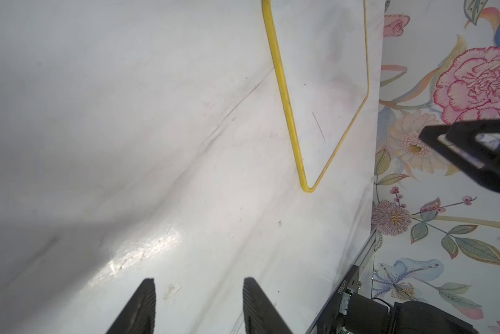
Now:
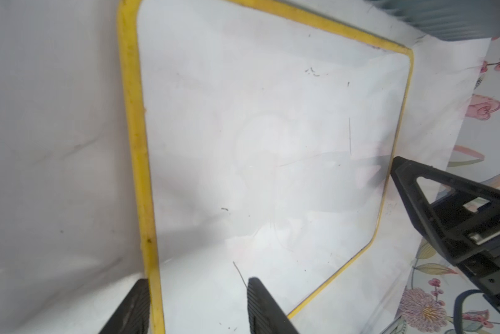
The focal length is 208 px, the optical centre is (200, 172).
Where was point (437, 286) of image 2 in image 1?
[397, 193]
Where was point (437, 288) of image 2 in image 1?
[397, 194]
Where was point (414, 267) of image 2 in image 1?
[376, 184]
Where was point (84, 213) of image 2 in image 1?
out of view
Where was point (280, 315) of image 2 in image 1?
on the gripper
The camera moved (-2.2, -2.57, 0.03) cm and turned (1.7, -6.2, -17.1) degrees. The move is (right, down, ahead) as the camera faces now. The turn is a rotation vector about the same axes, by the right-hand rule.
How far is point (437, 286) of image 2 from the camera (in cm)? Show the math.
Match in image 1: (397, 193)
Lens distortion: small, but non-square pixels can throw off triangulation
Depth by eye ~ 48.7 cm
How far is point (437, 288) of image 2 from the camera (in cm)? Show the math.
Match in image 1: (397, 194)
Lens distortion: small, but non-square pixels can throw off triangulation
Depth by eye ~ 48.7 cm
